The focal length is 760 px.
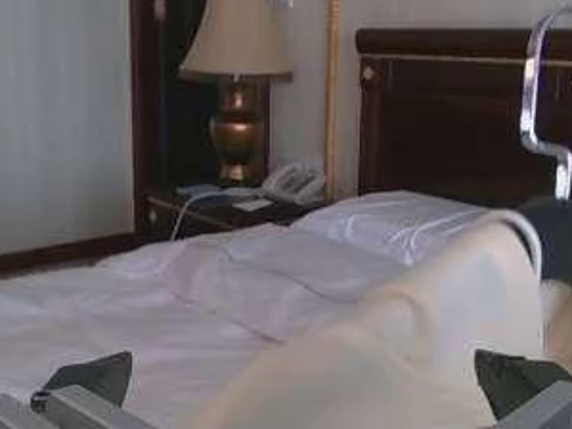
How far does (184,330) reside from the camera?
4.945ft

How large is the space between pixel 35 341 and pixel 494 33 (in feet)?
4.993

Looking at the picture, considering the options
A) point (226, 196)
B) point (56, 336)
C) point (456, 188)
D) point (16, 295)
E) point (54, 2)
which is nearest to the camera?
point (56, 336)

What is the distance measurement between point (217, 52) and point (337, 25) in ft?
1.486

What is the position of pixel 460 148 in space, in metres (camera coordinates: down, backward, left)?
(-0.206, -2.353, -0.540)

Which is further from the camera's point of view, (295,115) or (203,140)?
(203,140)

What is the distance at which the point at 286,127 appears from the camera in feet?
10.073

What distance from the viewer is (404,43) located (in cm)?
244.2

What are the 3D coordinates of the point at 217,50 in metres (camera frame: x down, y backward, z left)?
(-0.600, -2.743, 0.253)

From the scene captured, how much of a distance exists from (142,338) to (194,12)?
110.76 inches

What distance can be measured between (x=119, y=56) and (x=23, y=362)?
289.3 cm

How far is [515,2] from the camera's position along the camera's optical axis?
2186 millimetres

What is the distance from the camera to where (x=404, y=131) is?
2.516m

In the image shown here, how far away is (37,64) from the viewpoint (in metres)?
3.698

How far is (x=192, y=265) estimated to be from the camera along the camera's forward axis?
1806 mm

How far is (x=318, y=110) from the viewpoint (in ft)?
9.508

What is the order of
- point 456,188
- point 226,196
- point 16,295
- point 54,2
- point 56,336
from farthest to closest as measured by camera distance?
1. point 54,2
2. point 226,196
3. point 456,188
4. point 16,295
5. point 56,336

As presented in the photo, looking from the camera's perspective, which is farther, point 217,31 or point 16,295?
point 217,31

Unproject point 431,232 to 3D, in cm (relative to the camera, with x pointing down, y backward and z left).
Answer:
(4.7, -201.4, -38.5)

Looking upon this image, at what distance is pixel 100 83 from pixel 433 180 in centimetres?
215.4

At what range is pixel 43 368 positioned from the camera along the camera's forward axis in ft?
4.260

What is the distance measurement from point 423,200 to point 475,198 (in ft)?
0.513

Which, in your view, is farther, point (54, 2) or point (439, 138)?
point (54, 2)
